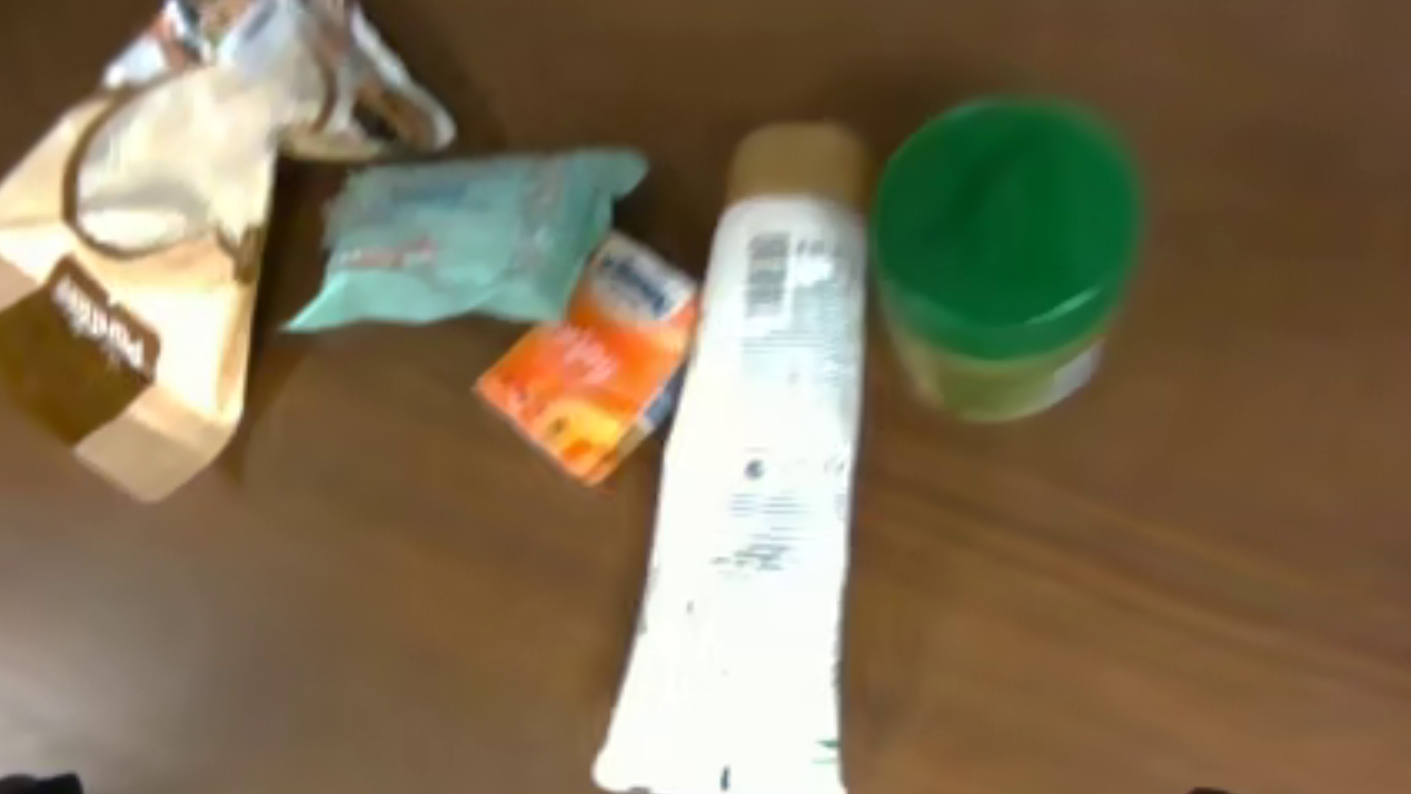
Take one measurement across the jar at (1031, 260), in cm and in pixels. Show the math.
True span ≈ 6.3 cm
Opposite edges: (875, 260), (1135, 260)
Span in pixels = 1135 - 875 = 260 px
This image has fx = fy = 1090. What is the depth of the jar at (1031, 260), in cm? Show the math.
Distance from the camera = focal length · true span / span in pixels = 1090 · 6.3 / 260 = 26.4 cm
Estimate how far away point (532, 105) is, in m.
0.44
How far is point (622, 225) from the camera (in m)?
0.41
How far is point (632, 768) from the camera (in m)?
0.32
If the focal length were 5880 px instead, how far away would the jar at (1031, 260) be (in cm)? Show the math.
Distance from the camera = focal length · true span / span in pixels = 5880 · 6.3 / 260 = 142.5 cm
